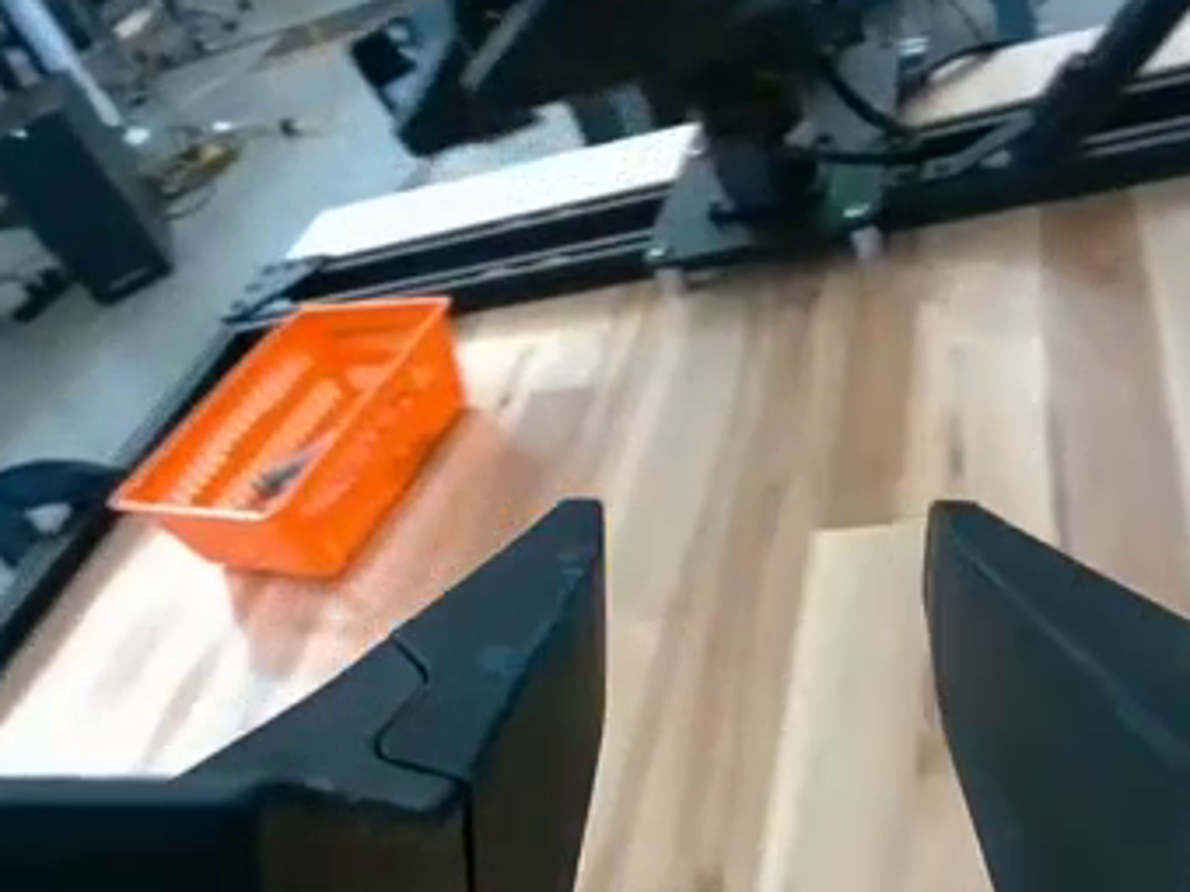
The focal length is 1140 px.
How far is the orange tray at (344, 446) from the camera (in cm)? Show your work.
Actual span ~ 16.6 cm
Edges: (208, 555), (440, 297)
Span in pixels = sqrt((440 - 208)**2 + (555 - 297)**2) = 347 px
Depth = focal length * actual span / span in pixels = 1140 * 16.6 / 347 = 54.5 cm
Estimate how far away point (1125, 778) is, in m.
0.068
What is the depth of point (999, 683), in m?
0.086
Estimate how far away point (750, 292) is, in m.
0.586
